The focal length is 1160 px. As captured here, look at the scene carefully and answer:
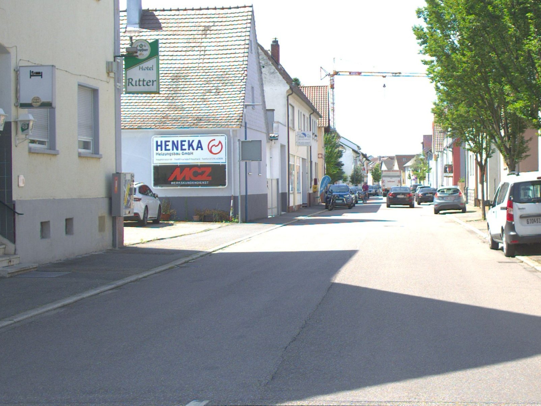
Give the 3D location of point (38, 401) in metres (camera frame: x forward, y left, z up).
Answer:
(8.58, 1.71, -1.46)

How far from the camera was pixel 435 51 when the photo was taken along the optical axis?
117 ft

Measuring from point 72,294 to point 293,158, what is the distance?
47.7m

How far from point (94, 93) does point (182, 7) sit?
85.9 feet

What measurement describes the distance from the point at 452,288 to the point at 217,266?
22.2ft

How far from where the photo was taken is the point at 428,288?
17301 mm

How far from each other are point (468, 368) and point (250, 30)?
4145 cm

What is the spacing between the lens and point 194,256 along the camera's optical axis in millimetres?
25587

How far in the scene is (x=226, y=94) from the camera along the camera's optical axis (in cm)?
4842

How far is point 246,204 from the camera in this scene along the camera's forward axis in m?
47.2

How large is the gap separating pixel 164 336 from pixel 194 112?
3625 cm

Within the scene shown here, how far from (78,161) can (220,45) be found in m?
26.3

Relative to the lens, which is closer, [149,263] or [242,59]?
[149,263]

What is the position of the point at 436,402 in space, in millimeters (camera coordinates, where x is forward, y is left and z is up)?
(8313, -1194, -1423)

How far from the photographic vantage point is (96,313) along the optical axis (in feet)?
48.5

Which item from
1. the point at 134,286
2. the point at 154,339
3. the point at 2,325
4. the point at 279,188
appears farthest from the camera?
the point at 279,188

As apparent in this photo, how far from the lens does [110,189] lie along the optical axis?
1059 inches

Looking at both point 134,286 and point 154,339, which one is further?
point 134,286

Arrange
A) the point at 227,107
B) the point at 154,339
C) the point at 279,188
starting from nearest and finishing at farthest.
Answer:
the point at 154,339
the point at 227,107
the point at 279,188

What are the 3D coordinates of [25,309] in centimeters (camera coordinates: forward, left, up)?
(1488, 313, -136)

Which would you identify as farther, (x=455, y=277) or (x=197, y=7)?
(x=197, y=7)

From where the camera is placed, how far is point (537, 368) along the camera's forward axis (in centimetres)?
984

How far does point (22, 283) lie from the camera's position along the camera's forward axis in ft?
61.0
